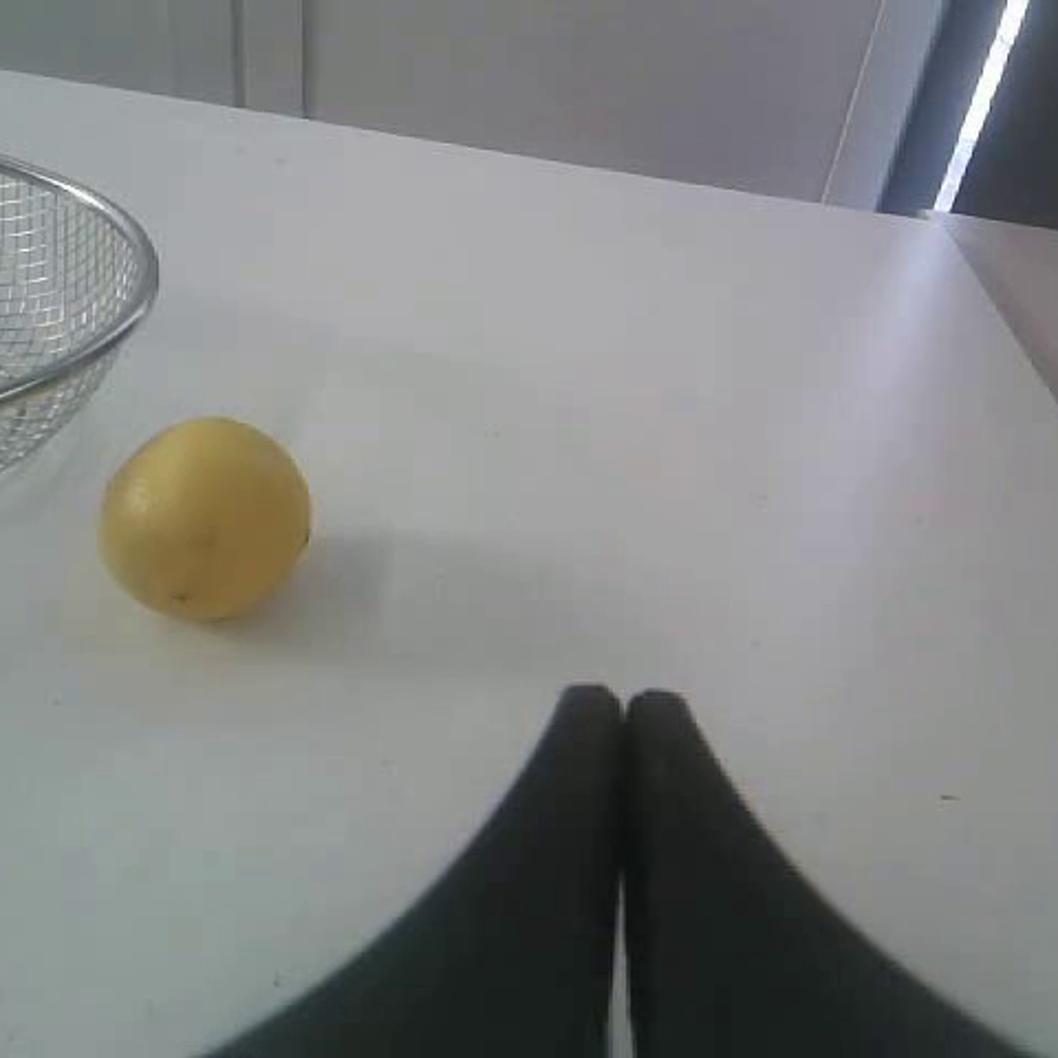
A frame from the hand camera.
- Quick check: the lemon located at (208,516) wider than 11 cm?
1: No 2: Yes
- 1: No
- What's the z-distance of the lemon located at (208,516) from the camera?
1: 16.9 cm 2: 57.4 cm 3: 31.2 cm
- 3: 31.2 cm
